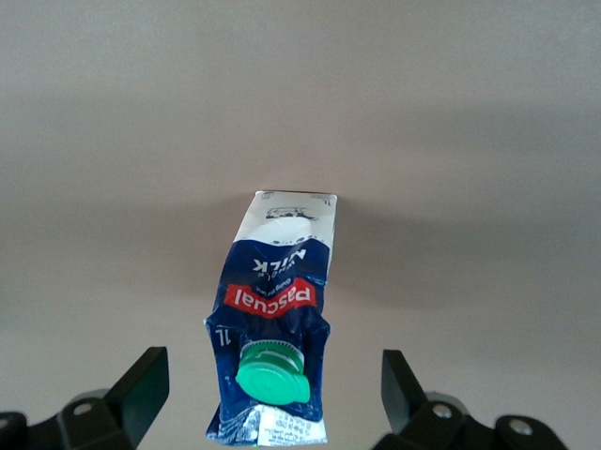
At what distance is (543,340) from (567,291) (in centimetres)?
6.4

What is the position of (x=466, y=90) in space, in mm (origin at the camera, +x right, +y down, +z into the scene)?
(127, -106, 282)

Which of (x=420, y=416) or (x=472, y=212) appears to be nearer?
(x=420, y=416)

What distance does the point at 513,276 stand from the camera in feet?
1.139

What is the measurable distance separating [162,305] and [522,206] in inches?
14.52

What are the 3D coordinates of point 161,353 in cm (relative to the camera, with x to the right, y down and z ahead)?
(-5.6, 5.1, 14.3)

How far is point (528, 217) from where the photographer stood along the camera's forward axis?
322mm

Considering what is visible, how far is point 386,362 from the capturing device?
5.51 inches

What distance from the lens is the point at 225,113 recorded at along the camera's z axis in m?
0.303

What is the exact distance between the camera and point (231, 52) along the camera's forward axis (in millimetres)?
282

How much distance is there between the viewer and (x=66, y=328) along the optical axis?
1.375ft

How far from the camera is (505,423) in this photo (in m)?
0.099

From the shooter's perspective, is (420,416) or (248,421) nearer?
(420,416)

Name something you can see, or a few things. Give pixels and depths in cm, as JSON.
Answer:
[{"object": "carton", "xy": [277, 291], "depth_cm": 19.5}]

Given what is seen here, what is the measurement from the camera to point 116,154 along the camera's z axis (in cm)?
32.5

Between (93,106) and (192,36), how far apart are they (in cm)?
10.7

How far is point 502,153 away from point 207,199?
0.260 meters

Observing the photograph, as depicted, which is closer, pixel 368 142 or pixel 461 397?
pixel 368 142
